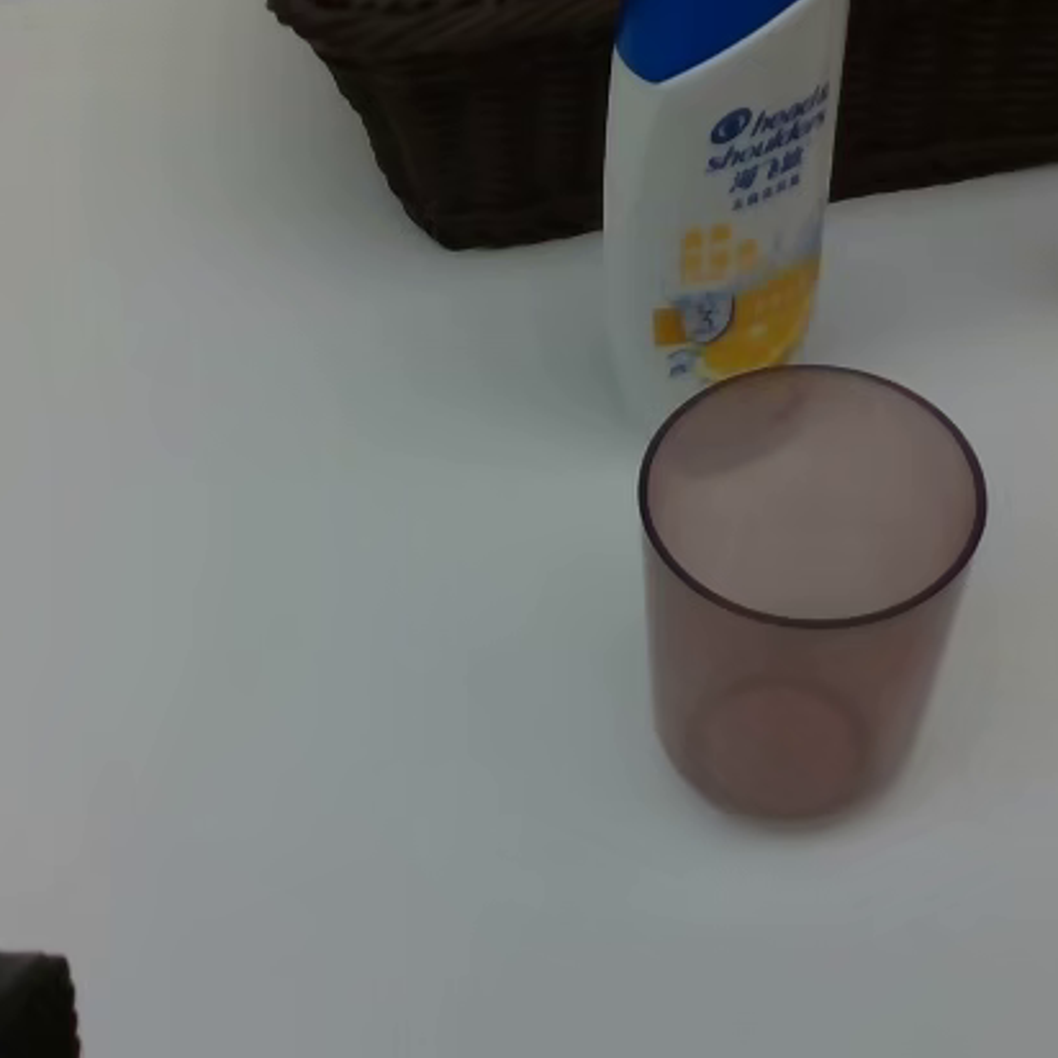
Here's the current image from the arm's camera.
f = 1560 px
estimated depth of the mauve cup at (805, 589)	36.8 centimetres
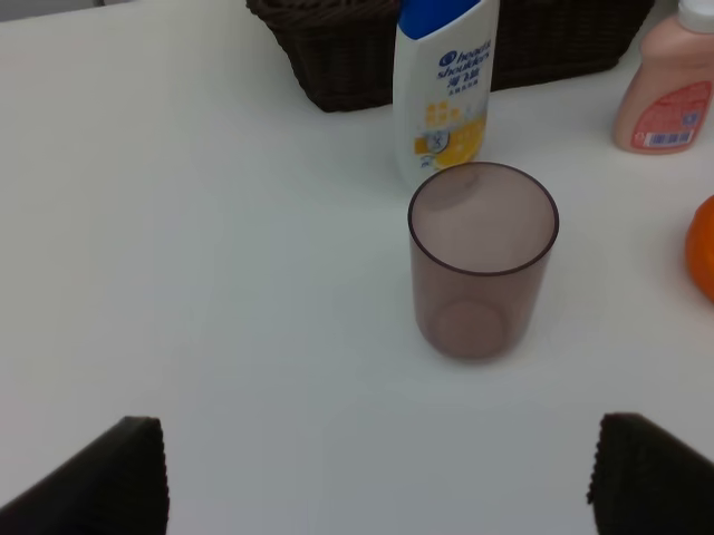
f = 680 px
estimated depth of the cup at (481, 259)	36.8 centimetres
